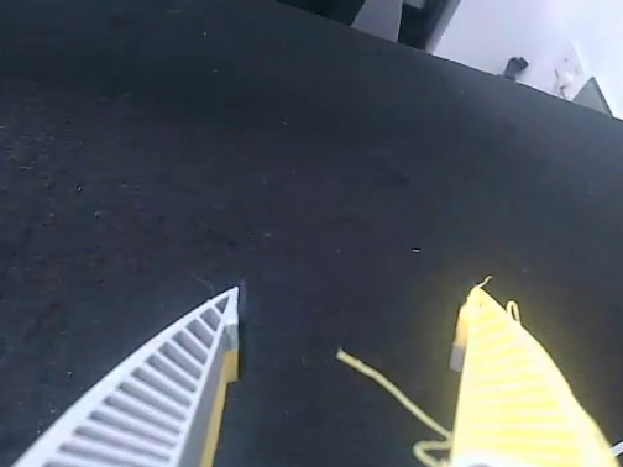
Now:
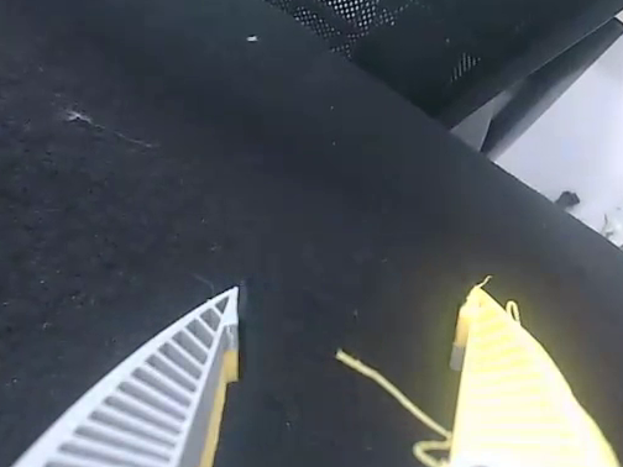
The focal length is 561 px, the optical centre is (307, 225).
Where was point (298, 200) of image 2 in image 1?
[185, 137]
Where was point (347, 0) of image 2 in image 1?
out of view
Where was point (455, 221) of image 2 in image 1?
[363, 113]
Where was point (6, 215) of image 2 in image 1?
out of view
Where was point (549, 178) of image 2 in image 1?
[492, 49]
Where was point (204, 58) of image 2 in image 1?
[46, 18]
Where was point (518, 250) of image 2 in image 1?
[435, 123]
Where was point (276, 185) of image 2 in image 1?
[156, 129]
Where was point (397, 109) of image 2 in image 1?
[279, 15]
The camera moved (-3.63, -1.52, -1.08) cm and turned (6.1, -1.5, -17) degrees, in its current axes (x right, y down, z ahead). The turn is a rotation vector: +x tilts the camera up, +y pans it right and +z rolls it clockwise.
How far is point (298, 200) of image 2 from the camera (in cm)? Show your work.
In image 1: (185, 137)
Lens distortion: small
Without the rotation = (185, 137) rotated by (-6.1, 1.5, 17) degrees = (223, 168)
Parallax in x = 223 − 298 = -75 px
Pixels from centre = 223 − 307 = -84 px
Depth = (focal length × move right − pixels from centre × move ahead) ÷ parallax = (561 × (-3.63) − (-84) × (-1.08)) ÷ (-75) = (-2036.43 − 90.72) ÷ (-75) = -2127.15 ÷ (-75) = 28.4 cm
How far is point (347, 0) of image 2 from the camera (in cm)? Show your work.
In image 1: out of view, so can't triangulate
Depth ≈ 43.8 cm
